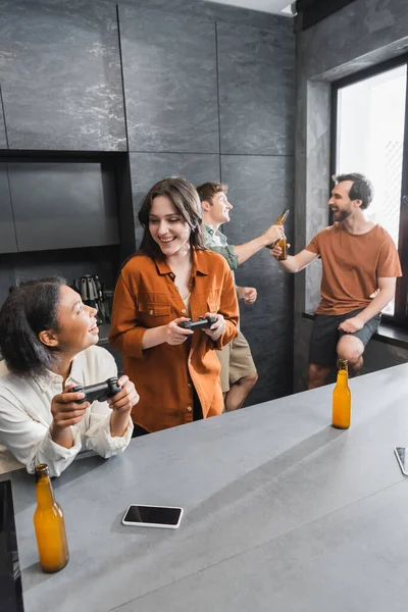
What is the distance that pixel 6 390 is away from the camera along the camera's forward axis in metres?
1.25

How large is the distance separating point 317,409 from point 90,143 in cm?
203

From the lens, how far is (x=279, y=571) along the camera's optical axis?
0.90 meters

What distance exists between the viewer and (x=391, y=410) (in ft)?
5.08

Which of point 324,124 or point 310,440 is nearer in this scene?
point 310,440

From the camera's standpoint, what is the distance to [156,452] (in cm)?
134

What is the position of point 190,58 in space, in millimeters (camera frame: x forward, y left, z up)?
(2873, 87, 1563)

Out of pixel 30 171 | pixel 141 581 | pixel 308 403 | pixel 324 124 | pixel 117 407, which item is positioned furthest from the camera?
pixel 324 124

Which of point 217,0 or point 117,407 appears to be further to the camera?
point 217,0

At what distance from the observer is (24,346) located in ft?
4.16

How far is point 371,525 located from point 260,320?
2.50 m

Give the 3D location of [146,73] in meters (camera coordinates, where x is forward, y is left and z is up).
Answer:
(2.77, 0.35, 1.41)

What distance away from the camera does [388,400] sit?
5.31 feet

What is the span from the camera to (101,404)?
147 cm

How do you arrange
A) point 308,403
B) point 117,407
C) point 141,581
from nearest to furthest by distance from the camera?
point 141,581, point 117,407, point 308,403

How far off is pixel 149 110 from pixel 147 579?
2.61 meters

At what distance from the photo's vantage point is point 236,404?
290 centimetres

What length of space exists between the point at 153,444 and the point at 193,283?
0.65 metres

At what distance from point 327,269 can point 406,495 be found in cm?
190

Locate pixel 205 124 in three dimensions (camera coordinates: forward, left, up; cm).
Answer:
(300, -1, 119)

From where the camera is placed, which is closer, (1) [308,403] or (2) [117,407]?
(2) [117,407]

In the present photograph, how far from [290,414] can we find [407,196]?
6.10 feet

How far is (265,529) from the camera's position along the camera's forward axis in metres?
1.02
